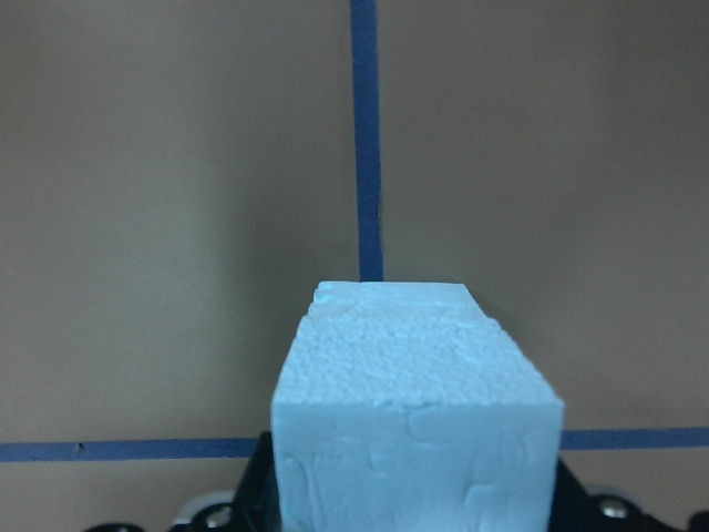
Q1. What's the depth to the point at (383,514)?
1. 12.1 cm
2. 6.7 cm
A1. 1. 12.1 cm

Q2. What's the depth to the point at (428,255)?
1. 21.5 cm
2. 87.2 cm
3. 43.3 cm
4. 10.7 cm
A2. 1. 21.5 cm

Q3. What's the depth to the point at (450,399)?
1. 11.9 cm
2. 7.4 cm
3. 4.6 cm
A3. 1. 11.9 cm

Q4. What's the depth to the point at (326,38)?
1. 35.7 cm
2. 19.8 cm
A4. 2. 19.8 cm

